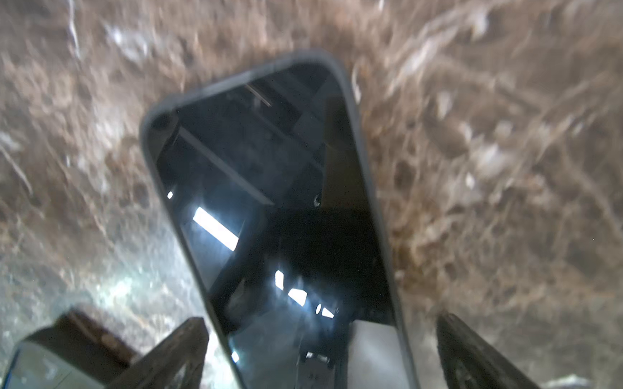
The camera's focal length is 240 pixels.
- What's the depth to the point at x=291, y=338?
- Depth: 108 mm.
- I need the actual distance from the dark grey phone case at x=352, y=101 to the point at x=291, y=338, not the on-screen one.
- That's roughly 96 mm.
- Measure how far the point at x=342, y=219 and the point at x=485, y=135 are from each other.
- My estimate is 55 mm.
